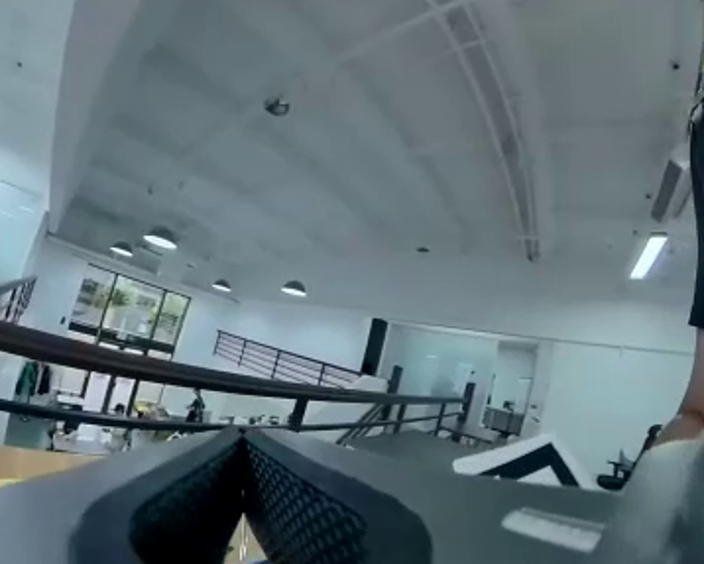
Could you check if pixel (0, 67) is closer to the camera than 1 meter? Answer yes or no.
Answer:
No
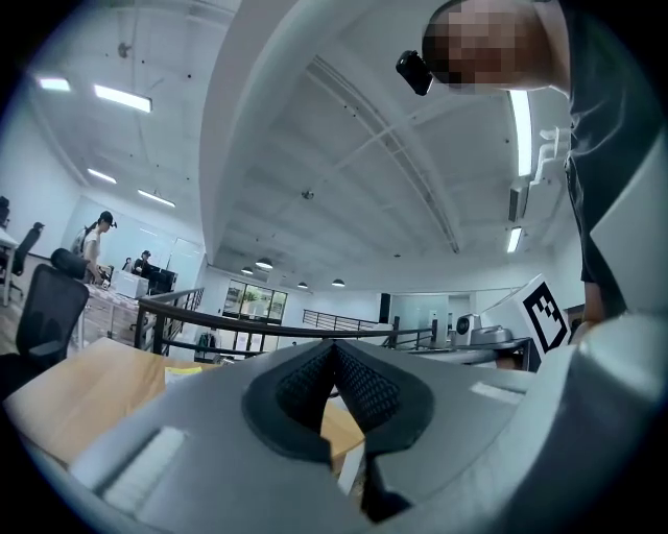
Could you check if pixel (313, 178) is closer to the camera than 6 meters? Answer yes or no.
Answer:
Yes
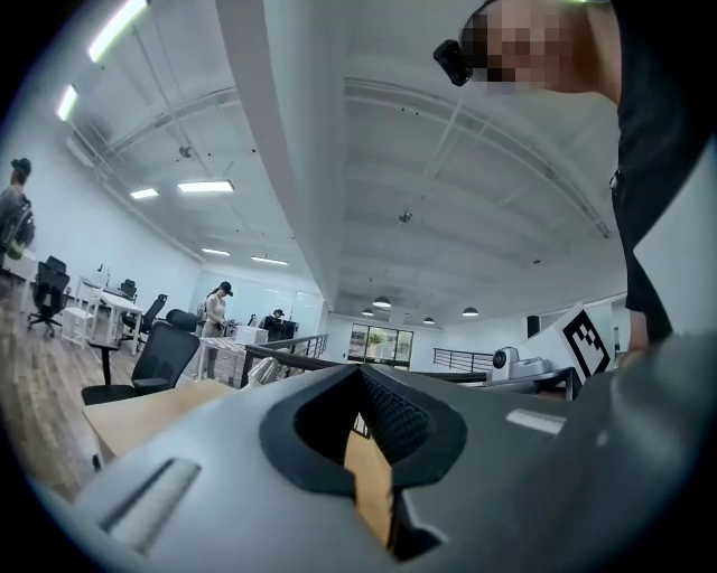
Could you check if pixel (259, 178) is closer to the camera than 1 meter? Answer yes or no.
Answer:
No
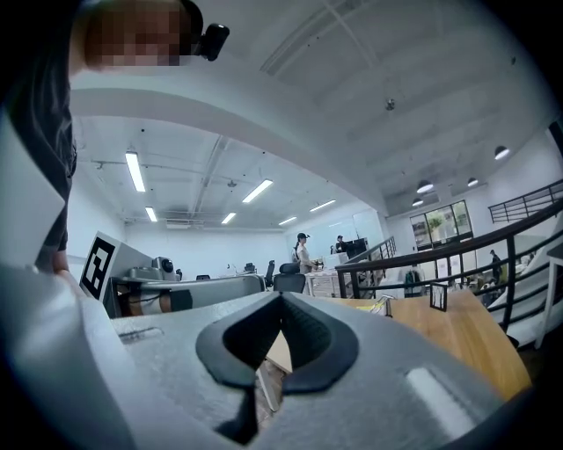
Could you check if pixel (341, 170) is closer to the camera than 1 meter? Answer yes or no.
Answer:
No
